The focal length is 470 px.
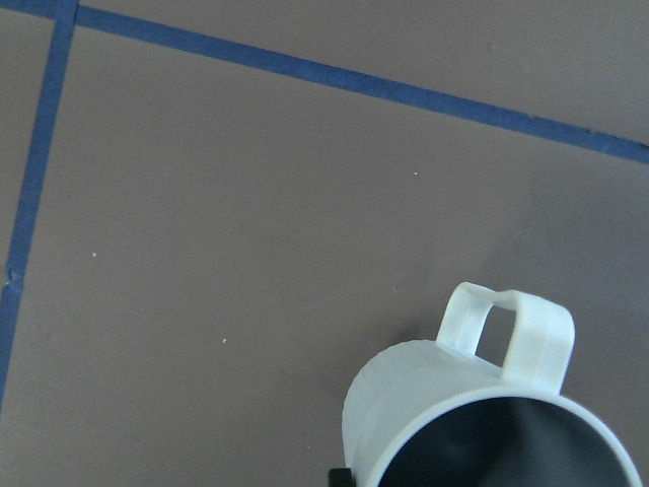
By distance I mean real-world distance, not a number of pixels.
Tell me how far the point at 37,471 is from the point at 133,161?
0.168 m

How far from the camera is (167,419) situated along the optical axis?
0.243 metres

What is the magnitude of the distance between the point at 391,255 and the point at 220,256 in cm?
8.6

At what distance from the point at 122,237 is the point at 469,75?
19.0 cm

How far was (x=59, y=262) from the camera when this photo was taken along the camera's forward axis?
9.27 inches

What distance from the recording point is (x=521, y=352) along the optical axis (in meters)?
0.161

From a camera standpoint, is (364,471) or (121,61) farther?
(121,61)

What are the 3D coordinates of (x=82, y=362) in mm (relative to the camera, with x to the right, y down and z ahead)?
(-123, 59, 240)

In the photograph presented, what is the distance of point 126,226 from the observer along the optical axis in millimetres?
235

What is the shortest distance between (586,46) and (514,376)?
175 millimetres

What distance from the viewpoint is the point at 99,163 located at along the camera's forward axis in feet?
0.763

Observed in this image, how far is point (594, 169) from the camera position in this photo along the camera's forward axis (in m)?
0.239

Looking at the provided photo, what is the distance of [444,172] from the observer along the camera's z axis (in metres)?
0.237

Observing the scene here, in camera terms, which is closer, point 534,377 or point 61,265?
point 534,377

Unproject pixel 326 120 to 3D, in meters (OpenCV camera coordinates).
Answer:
(0.001, -0.062, 0.234)

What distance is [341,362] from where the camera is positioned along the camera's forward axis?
243 mm

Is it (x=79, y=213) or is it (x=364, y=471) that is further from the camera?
(x=79, y=213)

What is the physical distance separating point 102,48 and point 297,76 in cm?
9.5

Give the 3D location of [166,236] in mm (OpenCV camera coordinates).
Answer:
(-79, -5, 236)

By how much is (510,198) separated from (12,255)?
0.825ft

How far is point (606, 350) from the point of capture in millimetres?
246
